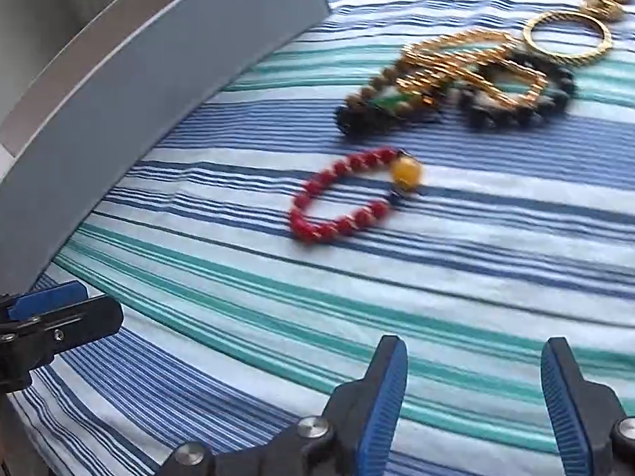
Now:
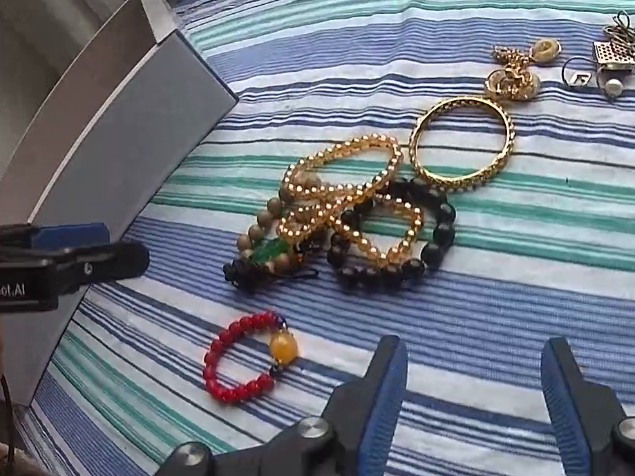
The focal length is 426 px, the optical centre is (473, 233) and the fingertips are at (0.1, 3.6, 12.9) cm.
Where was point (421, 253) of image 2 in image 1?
[553, 97]
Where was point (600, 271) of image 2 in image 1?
out of view
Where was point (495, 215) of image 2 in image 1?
[606, 82]
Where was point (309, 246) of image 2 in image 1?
[437, 92]
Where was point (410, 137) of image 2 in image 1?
[521, 33]
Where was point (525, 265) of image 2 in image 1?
out of view
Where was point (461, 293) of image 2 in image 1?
[587, 129]
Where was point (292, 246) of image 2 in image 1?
[416, 95]
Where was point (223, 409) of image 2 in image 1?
[310, 252]
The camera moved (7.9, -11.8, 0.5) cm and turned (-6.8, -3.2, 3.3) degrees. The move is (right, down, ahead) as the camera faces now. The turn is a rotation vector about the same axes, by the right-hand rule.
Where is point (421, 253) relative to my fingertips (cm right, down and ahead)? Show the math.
In image 1: (553, 97)
Lens distortion: small
With the camera's turn undone = (553, 97) rotated by (6.8, 3.2, -3.3) degrees = (572, 31)
Parallax in y = 31 − 253 = -222 px
Pixels from centre = 31 − 233 = -202 px
Depth = (focal length × move down − pixels from centre × move ahead) / parallax = (426 × (-11.8) − (-202) × 0.5) / (-222) = (-5026.8 − (-101)) / (-222) = -4925.8 / (-222) = 22.2 cm
Right of the camera = (x − centre x) × depth / focal length = (421 − 473) × 22.2 / 426 = -2.7 cm
Down from the camera = (y − centre y) × depth / focal length = (253 − 233) × 22.2 / 426 = 1.0 cm
From the fingertips = (right, down, depth) − fingertips = (-2.7, 1.0, 22.2) − (0.1, 3.6, 12.9) = (-2.8, -2.6, 9.3) cm
Between the fingers? no
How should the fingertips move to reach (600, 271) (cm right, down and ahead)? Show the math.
In image 1: out of view, so can't triangulate
Depth by eye ≈ 20.0 cm
Right of the camera ≈ 6.2 cm
Down from the camera ≈ 1.9 cm
From the fingertips = (right, down, depth) − fingertips = (6.2, 1.9, 20.0) − (0.1, 3.6, 12.9) = (6.1, -1.7, 7.1) cm
Between the fingers? no
